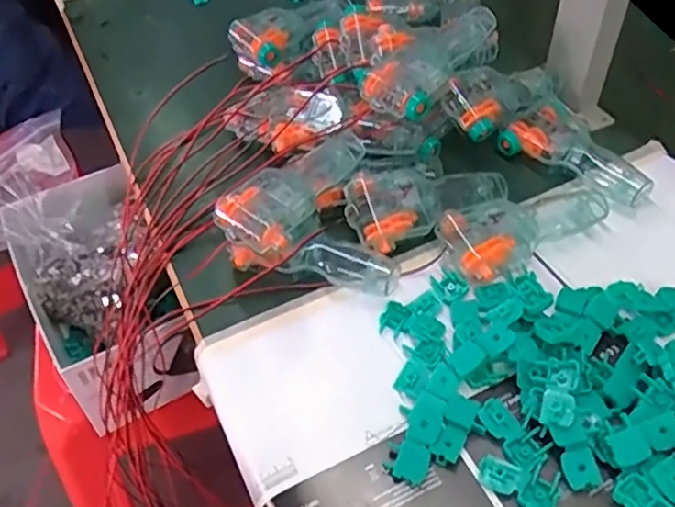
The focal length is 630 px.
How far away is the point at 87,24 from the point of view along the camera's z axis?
2.351 ft

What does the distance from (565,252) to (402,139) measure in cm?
15.0

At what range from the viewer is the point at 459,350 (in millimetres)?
399

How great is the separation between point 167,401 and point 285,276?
28.5cm

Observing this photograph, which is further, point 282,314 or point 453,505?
point 282,314

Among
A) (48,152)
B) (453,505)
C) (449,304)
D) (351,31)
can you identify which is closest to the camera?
(453,505)

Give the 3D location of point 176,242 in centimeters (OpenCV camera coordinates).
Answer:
(-12.4, -0.9, 48.7)

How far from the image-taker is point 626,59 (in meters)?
0.683

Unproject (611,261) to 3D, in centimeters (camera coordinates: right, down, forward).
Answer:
(19.8, 0.6, 45.9)

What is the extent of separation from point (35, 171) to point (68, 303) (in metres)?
0.141

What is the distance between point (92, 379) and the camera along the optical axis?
0.586 m

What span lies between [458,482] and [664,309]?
181 millimetres

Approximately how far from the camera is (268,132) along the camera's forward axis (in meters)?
0.523

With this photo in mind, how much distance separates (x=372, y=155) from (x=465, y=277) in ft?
0.410

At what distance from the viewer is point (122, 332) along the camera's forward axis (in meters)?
0.554

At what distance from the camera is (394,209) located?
0.459 metres

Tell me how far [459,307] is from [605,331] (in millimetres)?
93

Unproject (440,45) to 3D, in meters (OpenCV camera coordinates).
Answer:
(0.082, -0.164, 0.502)

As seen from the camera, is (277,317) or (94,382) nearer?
(277,317)

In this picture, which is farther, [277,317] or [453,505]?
[277,317]

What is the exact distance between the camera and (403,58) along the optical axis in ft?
1.661

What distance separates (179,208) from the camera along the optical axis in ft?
1.666

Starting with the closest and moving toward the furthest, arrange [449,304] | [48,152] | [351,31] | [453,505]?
1. [453,505]
2. [449,304]
3. [351,31]
4. [48,152]
